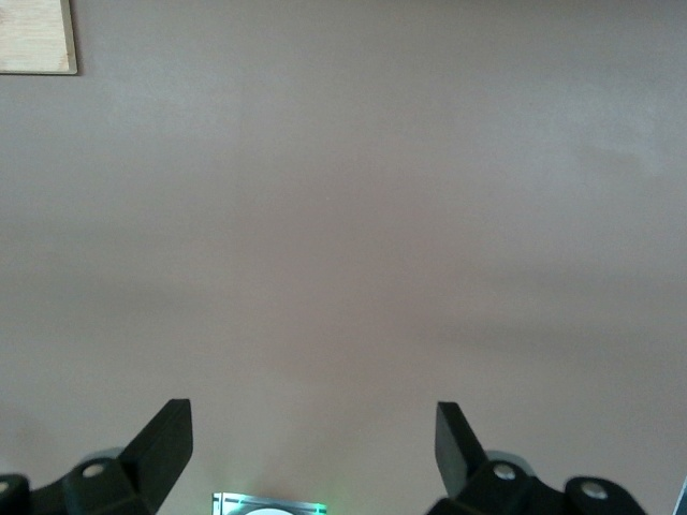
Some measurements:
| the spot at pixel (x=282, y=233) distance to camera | 0.595 meters |
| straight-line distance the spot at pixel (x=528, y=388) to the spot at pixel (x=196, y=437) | 0.539 meters |
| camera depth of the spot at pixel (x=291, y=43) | 0.534 meters |
